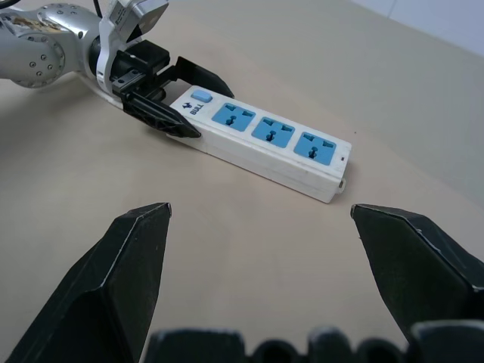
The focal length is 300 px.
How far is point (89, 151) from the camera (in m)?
0.28
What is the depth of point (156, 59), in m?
0.29
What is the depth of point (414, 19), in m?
0.57
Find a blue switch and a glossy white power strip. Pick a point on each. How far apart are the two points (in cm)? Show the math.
Blue switch: pixel (199, 94), depth ~ 30.1 cm
Glossy white power strip: pixel (308, 162), depth ~ 26.2 cm
Gap across the image ~ 12.3 cm
Depth gap = 30.1 - 26.2 = 3.9 cm
Straight-line distance = sqrt(gap across the image**2 + depth gap**2) = sqrt(12.3**2 + 3.9**2) = 12.9 cm
